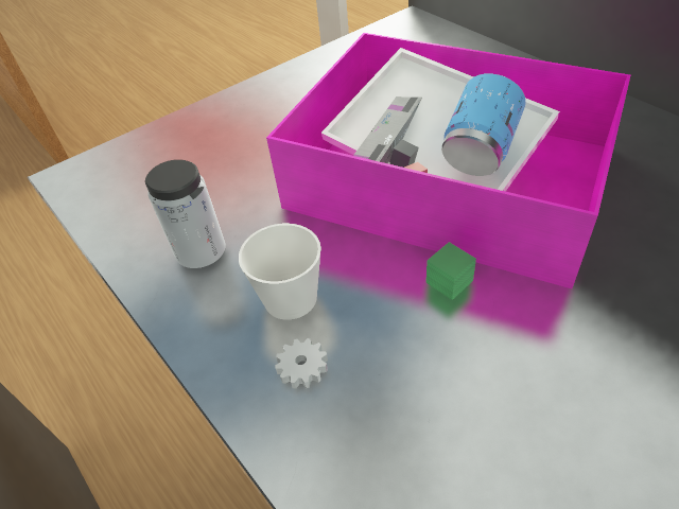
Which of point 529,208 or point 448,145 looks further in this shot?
point 448,145

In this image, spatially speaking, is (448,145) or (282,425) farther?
(448,145)

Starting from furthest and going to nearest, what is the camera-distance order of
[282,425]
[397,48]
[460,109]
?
1. [397,48]
2. [460,109]
3. [282,425]

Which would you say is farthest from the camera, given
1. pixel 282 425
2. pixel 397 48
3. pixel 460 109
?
pixel 397 48

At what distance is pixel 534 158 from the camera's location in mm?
819

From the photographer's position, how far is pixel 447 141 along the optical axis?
0.670 m

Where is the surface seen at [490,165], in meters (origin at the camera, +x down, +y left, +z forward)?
(-0.108, -0.185, 0.674)

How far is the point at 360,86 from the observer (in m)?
0.917

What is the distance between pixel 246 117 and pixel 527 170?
0.473 m

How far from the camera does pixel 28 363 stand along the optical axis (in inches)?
57.29

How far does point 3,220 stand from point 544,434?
1.851 m

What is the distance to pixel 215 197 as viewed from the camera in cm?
82.0

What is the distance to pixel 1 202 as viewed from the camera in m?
1.912

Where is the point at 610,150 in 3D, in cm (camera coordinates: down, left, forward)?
(-12.2, -31.6, 63.6)

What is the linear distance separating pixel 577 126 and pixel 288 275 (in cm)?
49.3

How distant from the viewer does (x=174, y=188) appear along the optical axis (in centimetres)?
63.3

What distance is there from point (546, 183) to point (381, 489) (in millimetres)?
486

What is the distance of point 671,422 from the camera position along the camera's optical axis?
53.2 centimetres

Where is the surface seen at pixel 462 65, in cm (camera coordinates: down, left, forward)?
(-28.8, -18.6, 84.0)

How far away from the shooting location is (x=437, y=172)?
28.45 inches

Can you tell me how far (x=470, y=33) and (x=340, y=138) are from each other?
51.8 cm

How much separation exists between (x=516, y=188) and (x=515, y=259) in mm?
159
